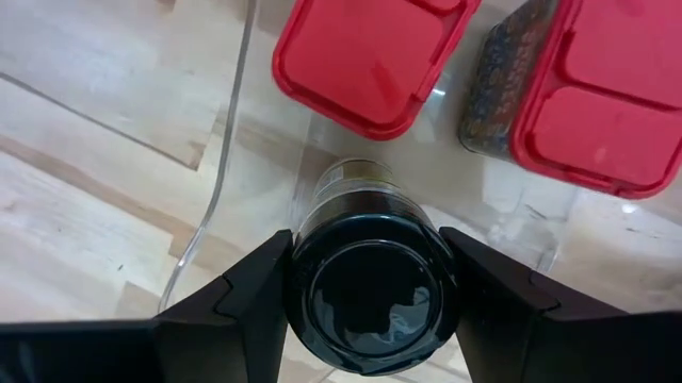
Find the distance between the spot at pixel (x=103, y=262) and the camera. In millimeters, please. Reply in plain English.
The z-distance from the camera to the spot at pixel (x=103, y=262) is 221 mm.
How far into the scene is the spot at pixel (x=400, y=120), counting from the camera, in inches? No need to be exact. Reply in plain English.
The spot at pixel (x=400, y=120) is at a depth of 4 in.
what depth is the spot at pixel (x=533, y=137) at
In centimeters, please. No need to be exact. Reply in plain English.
The spot at pixel (x=533, y=137) sits 10 cm from the camera.
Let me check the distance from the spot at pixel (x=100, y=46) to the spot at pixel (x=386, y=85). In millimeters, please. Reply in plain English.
The actual distance between the spot at pixel (x=100, y=46) and the spot at pixel (x=386, y=85) is close to 185 mm.
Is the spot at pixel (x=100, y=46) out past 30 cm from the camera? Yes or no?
no
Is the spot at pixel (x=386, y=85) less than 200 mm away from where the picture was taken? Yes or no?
yes
